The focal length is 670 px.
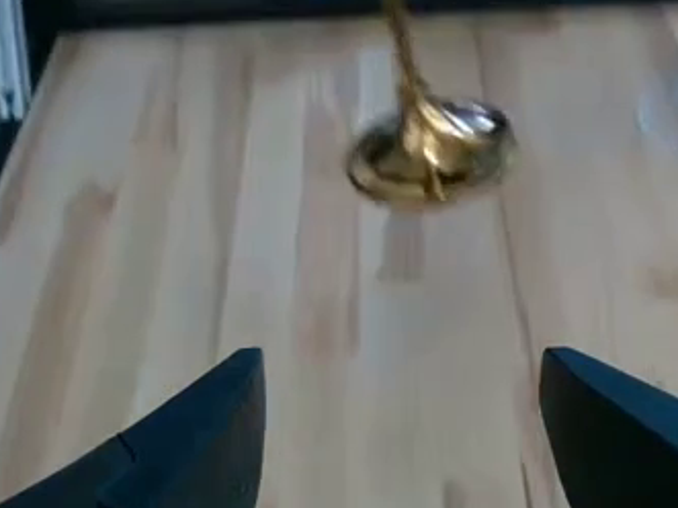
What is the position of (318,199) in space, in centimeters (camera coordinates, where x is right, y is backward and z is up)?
(-1.4, -47.7, 3.8)

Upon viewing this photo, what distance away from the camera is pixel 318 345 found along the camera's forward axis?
0.410 meters

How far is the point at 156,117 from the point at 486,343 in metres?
0.318

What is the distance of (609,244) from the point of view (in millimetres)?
435

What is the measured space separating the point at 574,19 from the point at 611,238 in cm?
23.4

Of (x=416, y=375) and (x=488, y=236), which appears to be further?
(x=488, y=236)

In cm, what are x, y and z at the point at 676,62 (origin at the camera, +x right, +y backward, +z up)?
(27.2, -53.1, 15.3)

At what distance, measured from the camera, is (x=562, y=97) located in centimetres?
51.8

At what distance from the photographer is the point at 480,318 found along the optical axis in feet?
1.349

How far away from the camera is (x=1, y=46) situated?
1.791 feet

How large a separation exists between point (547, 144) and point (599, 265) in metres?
0.109

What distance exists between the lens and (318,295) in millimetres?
430

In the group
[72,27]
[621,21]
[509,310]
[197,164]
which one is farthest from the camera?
[72,27]

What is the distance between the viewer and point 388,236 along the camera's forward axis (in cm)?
45.4

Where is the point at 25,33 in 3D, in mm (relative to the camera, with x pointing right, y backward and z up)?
(-261, -565, 183)

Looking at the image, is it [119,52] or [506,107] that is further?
[119,52]

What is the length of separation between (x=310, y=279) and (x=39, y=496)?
1.237 feet

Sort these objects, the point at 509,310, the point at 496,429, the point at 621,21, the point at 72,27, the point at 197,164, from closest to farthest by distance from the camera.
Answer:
the point at 496,429, the point at 509,310, the point at 197,164, the point at 621,21, the point at 72,27

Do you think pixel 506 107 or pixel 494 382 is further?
pixel 506 107

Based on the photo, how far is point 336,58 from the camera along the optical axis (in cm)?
56.6

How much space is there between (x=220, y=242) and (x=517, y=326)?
205mm

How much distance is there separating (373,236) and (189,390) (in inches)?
14.58

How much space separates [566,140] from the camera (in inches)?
19.35
